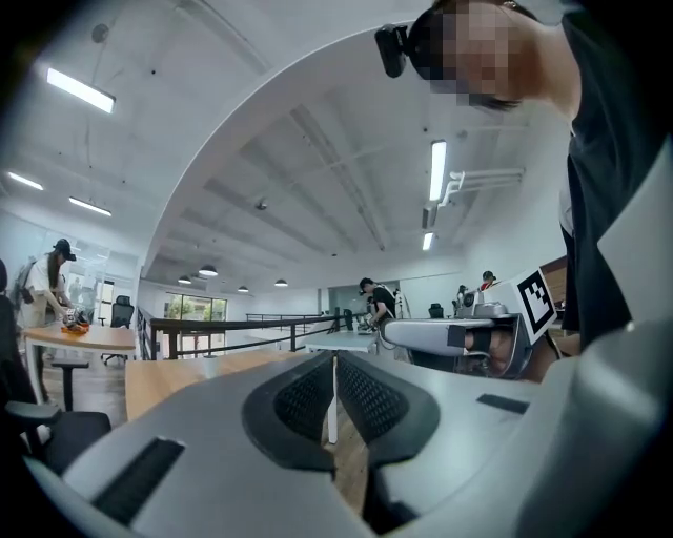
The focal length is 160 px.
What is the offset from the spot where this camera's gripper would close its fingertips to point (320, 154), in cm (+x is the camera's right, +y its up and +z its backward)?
(-26.4, 177.5, -198.8)

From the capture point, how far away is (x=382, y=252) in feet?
19.67

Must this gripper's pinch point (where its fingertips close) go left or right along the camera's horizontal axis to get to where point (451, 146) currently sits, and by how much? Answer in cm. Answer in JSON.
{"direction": "right", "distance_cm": 181.5}

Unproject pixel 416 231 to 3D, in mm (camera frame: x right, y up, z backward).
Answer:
(2514, 1169, -4646)

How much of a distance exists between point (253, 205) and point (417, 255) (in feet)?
18.22

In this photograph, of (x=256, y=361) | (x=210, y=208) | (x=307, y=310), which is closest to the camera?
(x=256, y=361)

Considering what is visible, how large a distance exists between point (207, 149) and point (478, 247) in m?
5.98

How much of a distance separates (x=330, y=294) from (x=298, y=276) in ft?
5.34

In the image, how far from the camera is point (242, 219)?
387.8 centimetres

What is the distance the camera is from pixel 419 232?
4.71 m

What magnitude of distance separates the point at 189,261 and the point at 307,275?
501.5 centimetres

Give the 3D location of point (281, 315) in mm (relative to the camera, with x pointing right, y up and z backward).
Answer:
(-2429, -2056, -6556)

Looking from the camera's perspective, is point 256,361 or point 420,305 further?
point 420,305

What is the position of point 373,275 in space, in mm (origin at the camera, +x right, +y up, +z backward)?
(1393, -275, -5948)

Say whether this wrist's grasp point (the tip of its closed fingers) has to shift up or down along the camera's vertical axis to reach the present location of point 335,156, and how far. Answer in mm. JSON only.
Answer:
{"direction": "up", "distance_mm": 1799}

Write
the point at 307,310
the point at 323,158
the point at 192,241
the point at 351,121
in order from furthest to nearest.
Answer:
the point at 307,310 > the point at 192,241 > the point at 323,158 > the point at 351,121

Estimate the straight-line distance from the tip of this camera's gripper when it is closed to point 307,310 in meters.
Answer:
6.64

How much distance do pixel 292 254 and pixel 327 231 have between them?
218.2cm

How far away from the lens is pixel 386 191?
3.10 metres

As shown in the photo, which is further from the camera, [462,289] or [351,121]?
[462,289]

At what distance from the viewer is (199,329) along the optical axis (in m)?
0.98

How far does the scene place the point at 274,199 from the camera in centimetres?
324.9

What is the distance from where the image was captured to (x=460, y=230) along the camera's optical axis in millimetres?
4079

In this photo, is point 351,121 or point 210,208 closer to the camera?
point 351,121

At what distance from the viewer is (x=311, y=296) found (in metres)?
6.51

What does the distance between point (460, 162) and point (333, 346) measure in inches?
141.66

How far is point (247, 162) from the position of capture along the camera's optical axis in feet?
7.51
